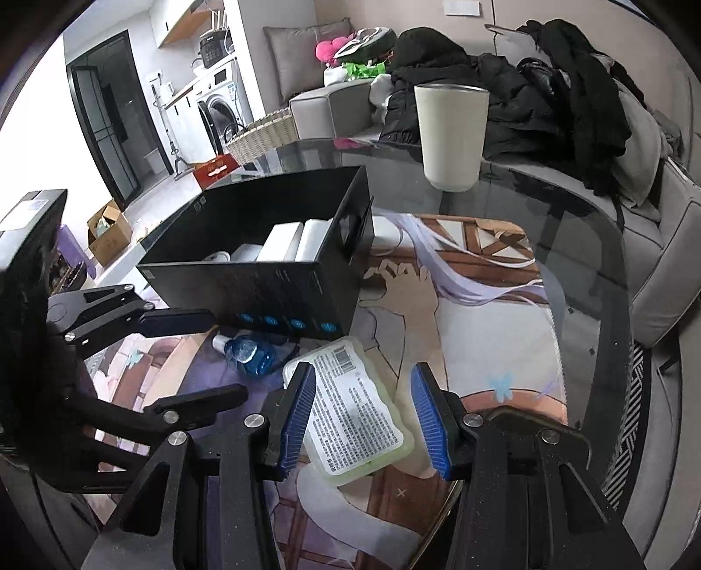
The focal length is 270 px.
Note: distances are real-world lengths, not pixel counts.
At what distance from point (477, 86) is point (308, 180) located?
0.786m

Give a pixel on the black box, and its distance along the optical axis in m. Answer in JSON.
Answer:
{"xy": [281, 267], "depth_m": 0.134}

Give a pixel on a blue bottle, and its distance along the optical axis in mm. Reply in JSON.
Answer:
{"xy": [252, 353], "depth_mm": 177}

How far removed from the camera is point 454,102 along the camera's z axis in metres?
0.203

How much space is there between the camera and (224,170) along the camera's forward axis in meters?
1.217

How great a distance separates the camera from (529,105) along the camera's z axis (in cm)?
43.5

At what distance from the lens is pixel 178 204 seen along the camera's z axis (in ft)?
5.468

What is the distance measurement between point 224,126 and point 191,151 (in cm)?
131.8

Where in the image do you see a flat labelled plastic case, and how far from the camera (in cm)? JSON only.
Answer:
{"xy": [351, 407], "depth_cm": 13.7}

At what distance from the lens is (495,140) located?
53.0cm

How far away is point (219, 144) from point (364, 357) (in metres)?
1.656

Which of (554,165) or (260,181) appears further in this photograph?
(554,165)

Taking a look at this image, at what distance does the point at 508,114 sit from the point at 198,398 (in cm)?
80.4

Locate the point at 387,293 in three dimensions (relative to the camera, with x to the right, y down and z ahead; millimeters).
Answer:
(19, -8, 207)

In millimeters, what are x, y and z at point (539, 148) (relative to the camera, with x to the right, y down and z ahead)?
(453, -399, 491)

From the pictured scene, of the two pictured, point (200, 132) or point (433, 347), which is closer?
point (433, 347)

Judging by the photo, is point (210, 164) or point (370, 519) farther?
point (210, 164)

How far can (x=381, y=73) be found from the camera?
744 millimetres

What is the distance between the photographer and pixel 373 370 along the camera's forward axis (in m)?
0.154

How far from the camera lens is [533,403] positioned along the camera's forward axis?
13.5 cm
